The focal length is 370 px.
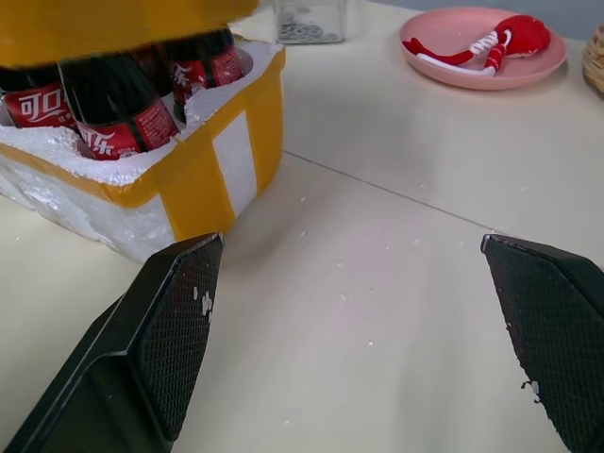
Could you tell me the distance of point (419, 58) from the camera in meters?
0.428

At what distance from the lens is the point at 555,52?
429 millimetres

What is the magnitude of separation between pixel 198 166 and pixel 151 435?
0.593ft

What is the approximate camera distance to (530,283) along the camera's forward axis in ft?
0.262

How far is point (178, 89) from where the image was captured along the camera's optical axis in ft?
0.825

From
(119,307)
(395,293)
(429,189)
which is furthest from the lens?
(429,189)

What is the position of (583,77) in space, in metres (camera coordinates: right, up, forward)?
(0.337, 0.175, 0.432)

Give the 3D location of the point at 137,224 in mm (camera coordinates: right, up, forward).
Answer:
(-91, 1, 211)

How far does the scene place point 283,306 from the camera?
0.257 metres

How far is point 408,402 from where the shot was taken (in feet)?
0.694

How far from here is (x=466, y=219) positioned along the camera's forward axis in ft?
1.000

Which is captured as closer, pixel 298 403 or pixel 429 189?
pixel 298 403

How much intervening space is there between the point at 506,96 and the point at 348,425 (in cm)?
40.1

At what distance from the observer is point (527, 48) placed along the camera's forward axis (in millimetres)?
436

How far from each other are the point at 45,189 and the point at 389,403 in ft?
0.843

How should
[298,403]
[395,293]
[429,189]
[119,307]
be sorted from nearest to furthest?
1. [119,307]
2. [298,403]
3. [395,293]
4. [429,189]

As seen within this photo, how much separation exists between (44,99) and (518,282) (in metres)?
0.271

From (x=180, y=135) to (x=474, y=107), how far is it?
0.344m

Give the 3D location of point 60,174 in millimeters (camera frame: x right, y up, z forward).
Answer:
(-133, 29, 206)

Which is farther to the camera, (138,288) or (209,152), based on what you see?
(209,152)

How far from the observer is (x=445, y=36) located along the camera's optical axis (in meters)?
0.493

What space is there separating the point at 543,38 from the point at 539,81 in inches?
1.91

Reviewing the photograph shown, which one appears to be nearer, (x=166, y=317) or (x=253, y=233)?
(x=166, y=317)
